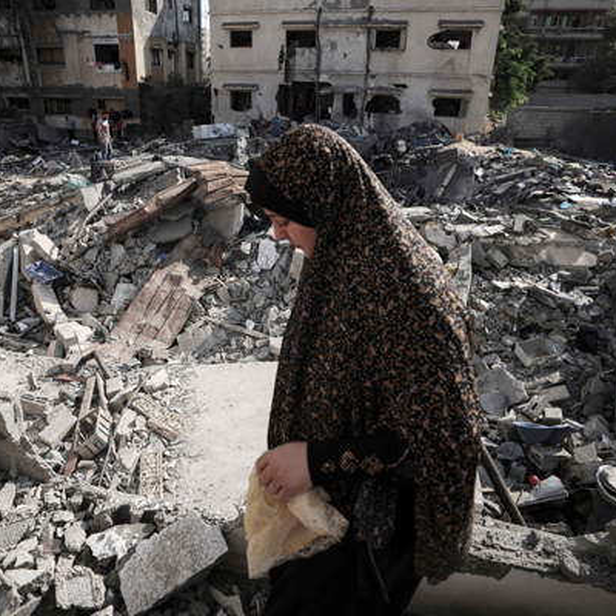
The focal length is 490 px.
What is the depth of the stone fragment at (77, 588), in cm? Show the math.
Endpoints: (56, 588), (106, 588)
Real span: about 27.3 cm
Span in pixels = 106 - 56 = 50 px
Distance = focal length * real span / span in pixels = 490 * 27.3 / 50 = 267.5 cm
